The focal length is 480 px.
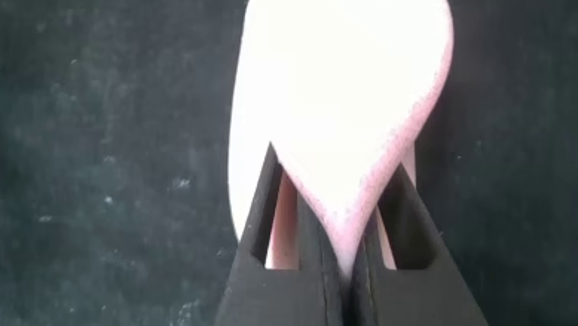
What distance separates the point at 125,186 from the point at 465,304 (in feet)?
0.351

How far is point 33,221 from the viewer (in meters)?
0.152

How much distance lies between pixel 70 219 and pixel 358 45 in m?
0.112

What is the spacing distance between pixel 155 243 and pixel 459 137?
0.323 feet

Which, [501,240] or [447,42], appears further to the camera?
[501,240]

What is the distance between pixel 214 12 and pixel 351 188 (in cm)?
7.7

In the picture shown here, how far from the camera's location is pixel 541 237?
0.488ft

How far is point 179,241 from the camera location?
15.2 centimetres

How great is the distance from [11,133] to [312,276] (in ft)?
0.372

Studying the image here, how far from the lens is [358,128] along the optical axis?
0.085 meters

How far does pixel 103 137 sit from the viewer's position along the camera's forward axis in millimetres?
146

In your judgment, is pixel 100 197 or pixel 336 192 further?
pixel 100 197

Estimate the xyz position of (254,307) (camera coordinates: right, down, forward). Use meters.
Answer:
(-0.005, 0.022, 0.077)

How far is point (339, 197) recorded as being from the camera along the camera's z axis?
3.36 inches

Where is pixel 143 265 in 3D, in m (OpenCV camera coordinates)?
(-0.046, 0.032, 0.155)

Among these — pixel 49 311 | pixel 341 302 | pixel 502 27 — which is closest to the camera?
pixel 341 302

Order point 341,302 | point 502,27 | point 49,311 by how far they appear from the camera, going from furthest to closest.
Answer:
point 49,311 > point 502,27 > point 341,302

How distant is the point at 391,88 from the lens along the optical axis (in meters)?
0.085

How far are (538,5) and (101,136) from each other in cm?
13.3

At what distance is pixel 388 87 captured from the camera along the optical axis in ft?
0.278

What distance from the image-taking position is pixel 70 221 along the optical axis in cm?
15.2

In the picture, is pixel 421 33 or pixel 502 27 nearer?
pixel 421 33

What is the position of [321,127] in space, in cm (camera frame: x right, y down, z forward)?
(0.6, -0.6, 8.5)
